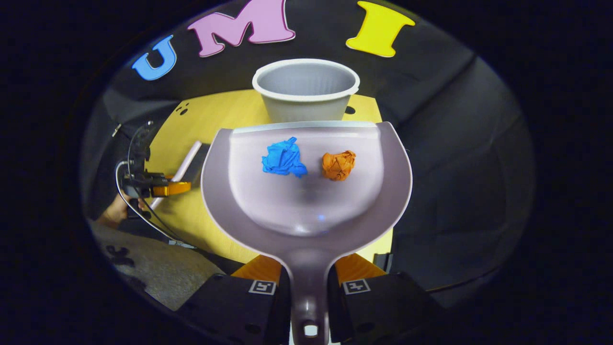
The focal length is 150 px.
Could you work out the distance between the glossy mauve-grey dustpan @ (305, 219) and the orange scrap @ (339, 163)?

3.0 inches.

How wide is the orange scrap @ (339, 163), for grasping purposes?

1.4 inches.

